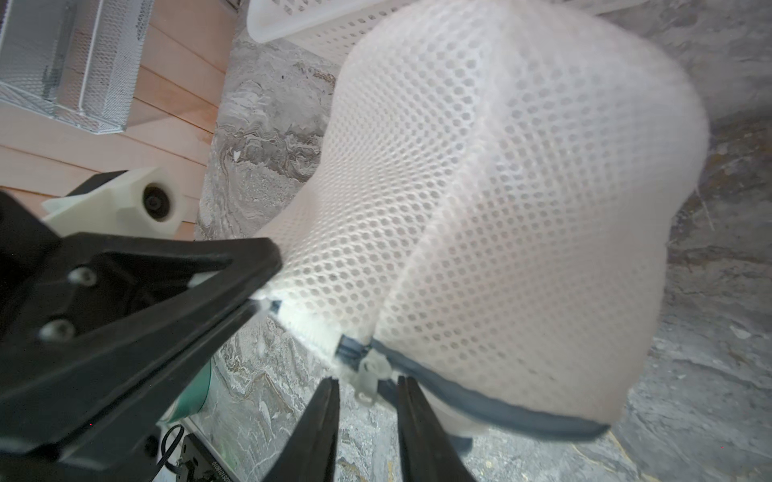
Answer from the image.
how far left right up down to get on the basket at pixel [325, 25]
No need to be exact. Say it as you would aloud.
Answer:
Left four centimetres; up thirteen centimetres.
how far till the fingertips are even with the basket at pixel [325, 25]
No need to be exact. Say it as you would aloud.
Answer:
Twenty centimetres.
